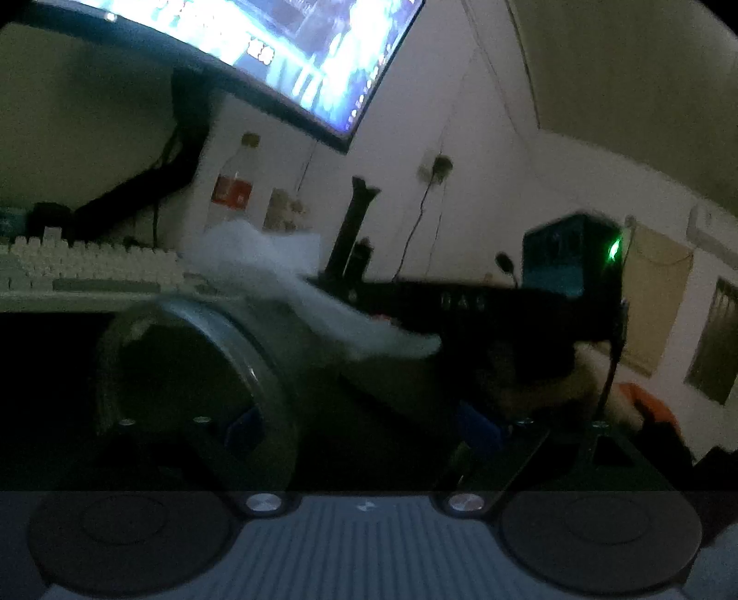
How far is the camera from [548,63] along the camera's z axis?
1.391 m

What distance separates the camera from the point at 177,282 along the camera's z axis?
0.342 meters

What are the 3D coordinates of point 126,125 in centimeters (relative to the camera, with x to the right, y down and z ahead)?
(-38.7, -31.0, 38.7)

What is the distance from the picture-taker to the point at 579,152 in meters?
2.014

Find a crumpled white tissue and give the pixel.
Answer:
[323, 295]

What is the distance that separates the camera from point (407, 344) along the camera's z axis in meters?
0.173

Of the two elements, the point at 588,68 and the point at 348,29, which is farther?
the point at 588,68

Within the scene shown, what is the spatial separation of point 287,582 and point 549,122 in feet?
9.331

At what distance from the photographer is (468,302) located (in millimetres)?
155

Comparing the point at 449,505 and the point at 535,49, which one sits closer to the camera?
the point at 449,505

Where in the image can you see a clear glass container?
(258,360)

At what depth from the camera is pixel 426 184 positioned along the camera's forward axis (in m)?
1.210

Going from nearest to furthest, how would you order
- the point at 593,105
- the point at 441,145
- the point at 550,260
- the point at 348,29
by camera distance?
the point at 550,260, the point at 348,29, the point at 441,145, the point at 593,105

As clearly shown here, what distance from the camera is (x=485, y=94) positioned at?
4.210 ft

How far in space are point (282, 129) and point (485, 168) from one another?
1.266m

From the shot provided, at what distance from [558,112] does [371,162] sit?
1.899 m

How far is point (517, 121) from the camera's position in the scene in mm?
1702

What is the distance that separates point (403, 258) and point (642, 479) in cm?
124.6

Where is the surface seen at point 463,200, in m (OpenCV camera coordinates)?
(0.447, -0.547, 1.492)
